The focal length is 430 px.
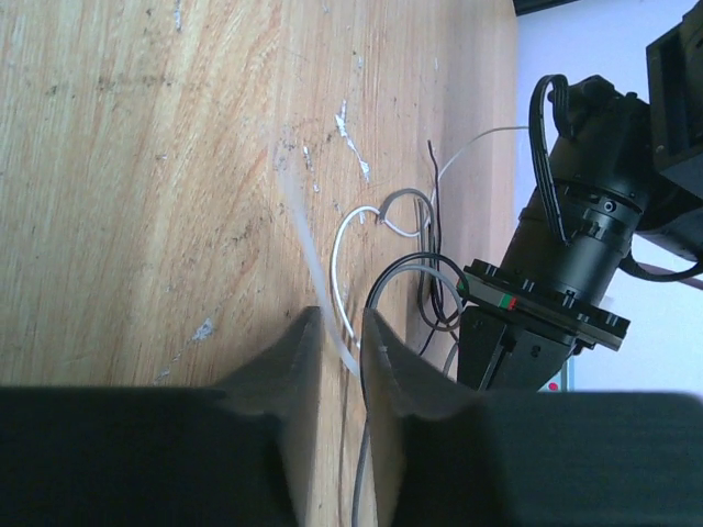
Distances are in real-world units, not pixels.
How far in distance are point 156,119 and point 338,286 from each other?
0.10 metres

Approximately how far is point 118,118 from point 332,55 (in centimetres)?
11.2

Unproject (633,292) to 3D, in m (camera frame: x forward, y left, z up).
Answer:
(0.604, -0.395, -0.037)

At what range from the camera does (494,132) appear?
517 mm

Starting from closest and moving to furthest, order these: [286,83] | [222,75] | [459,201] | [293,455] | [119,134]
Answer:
[293,455] < [119,134] < [222,75] < [286,83] < [459,201]

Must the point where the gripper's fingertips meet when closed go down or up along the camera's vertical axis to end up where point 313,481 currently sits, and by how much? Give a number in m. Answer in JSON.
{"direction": "down", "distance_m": 0.070}

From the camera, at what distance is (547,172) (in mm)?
224

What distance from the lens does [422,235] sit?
282mm

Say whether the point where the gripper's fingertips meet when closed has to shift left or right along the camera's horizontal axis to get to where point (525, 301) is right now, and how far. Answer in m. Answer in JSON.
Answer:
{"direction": "right", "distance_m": 0.092}

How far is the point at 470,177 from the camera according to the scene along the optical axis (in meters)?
0.41

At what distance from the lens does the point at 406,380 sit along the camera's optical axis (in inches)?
3.27

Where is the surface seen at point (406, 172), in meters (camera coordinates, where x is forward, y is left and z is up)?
(0.265, -0.032, 0.057)

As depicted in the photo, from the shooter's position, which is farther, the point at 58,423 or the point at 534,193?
the point at 534,193

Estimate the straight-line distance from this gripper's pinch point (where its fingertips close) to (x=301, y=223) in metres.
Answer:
0.04

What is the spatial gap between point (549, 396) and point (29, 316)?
0.314 feet

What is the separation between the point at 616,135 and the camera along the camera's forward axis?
222mm

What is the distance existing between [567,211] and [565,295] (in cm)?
4.5

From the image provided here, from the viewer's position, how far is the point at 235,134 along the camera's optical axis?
5.34 inches

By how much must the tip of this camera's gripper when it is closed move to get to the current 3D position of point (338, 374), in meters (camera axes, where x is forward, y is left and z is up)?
(0.044, 0.001, -0.031)

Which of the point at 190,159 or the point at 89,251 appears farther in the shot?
the point at 190,159

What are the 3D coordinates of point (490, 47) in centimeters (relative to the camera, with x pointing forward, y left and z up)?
(49.9, -15.9, 25.5)

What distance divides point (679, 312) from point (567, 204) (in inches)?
19.19

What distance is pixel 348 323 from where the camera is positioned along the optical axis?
191 mm

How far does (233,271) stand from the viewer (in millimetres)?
135

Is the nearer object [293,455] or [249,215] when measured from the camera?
[293,455]

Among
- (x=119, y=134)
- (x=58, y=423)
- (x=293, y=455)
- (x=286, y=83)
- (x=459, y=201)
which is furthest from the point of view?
(x=459, y=201)

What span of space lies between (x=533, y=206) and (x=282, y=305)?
161 millimetres
